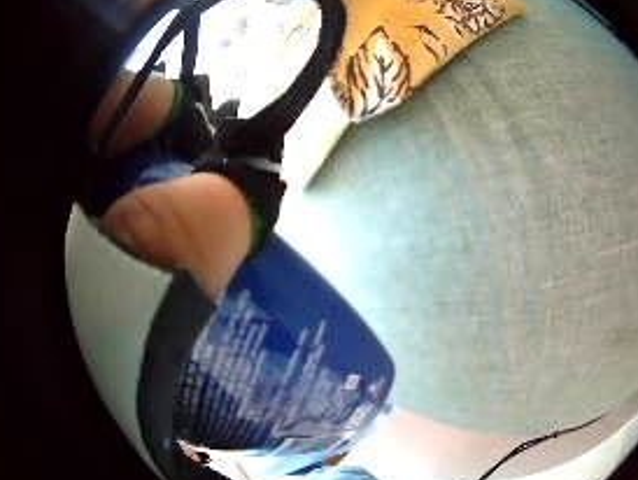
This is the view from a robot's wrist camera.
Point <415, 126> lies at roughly 0.086 meters from the camera.
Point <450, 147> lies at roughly 0.074 meters from the camera.
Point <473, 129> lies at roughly 0.060 meters from the camera.
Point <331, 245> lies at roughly 0.181 meters from the camera.
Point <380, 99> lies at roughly 0.071 meters from the camera.
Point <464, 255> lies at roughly 0.082 meters from the camera.
